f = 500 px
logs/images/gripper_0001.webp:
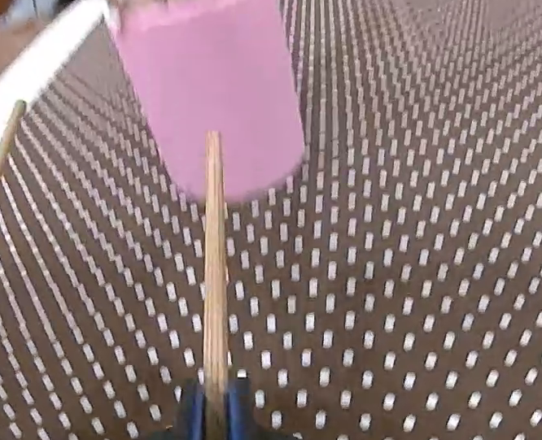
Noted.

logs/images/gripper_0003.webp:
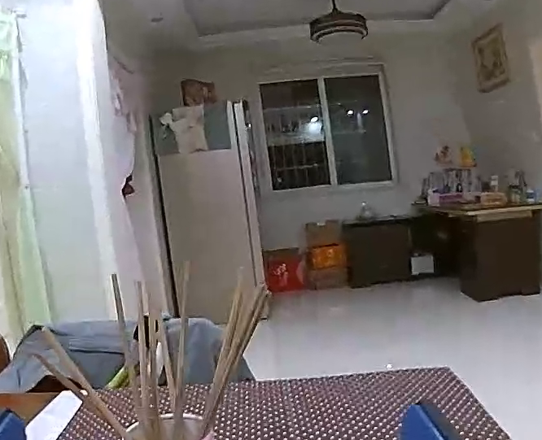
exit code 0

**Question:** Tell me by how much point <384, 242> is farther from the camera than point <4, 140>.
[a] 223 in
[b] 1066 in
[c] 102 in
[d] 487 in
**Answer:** [c]

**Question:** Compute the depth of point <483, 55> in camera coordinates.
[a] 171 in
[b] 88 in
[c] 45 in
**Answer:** [a]

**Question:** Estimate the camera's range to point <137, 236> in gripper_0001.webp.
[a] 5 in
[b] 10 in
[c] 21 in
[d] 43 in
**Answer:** [b]

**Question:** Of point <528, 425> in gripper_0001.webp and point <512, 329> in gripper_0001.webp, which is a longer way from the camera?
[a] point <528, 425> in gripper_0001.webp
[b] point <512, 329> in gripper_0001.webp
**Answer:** [b]

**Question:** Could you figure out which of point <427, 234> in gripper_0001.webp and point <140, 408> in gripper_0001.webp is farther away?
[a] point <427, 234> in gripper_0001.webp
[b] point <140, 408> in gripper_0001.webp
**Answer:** [a]

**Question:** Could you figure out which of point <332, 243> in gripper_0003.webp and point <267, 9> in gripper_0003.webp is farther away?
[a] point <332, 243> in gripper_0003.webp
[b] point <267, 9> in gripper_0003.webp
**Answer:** [a]

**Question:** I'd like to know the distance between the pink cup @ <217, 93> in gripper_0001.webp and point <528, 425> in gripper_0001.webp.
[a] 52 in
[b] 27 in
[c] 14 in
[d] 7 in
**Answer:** [d]

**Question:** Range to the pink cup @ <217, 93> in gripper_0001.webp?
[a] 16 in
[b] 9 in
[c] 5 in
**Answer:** [b]

